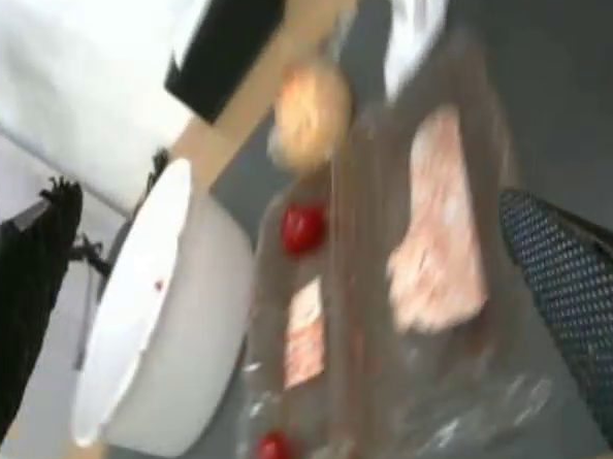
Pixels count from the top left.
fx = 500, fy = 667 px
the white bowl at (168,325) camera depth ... 40.7 centimetres
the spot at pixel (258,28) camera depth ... 74.2 centimetres
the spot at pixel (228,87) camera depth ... 80.1 centimetres
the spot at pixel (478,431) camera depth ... 25.7 centimetres
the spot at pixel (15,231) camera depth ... 9.2 centimetres
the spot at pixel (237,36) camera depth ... 74.9 centimetres
